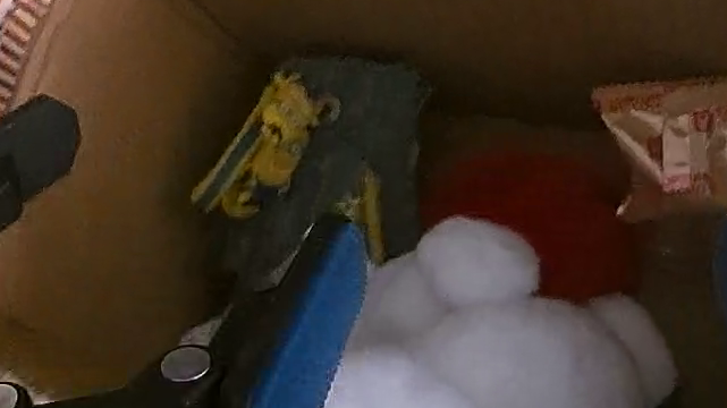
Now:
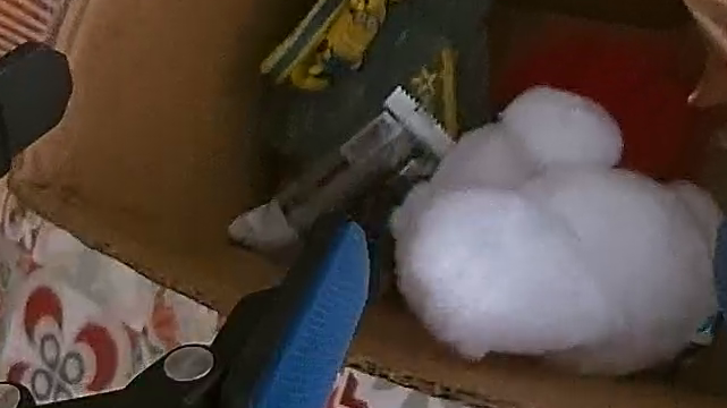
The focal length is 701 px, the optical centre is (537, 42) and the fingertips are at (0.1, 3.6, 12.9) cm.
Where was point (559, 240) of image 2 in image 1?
[456, 389]
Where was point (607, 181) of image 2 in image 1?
[519, 315]
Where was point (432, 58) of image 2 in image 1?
[355, 184]
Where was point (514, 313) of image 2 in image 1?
out of view
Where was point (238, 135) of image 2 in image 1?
[175, 263]
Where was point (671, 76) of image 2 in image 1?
[598, 191]
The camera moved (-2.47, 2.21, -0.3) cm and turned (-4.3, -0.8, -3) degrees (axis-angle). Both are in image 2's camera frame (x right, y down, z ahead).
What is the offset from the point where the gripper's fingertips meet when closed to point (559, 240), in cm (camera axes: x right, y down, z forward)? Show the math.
Same point in image 1: (456, 389)
Lens distortion: too large to triangulate
Estimated depth ~ 15.0 cm
Right of the camera = (x - centre x) * depth / focal length = (559 - 537) * 15.0 / 701 = 0.5 cm
Down from the camera = (y - centre y) * depth / focal length = (240 - 42) * 15.0 / 701 = 4.2 cm
From the fingertips = (right, down, depth) - fingertips = (0.5, 4.2, 15.0) - (0.1, 3.6, 12.9) = (0.4, 0.6, 2.1) cm
Would the fingertips close on that exact spot? no
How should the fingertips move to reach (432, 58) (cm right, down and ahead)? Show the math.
Same point in image 1: (355, 184)
Lens distortion: too large to triangulate
Estimated depth ~ 23.3 cm
Right of the camera = (x - centre x) * depth / focal length = (432 - 537) * 23.3 / 701 = -3.5 cm
Down from the camera = (y - centre y) * depth / focal length = (58 - 42) * 23.3 / 701 = 0.5 cm
From the fingertips = (right, down, depth) - fingertips = (-3.5, 0.5, 23.3) - (0.1, 3.6, 12.9) = (-3.6, -3.1, 10.4) cm
Would the fingertips close on that exact spot? no
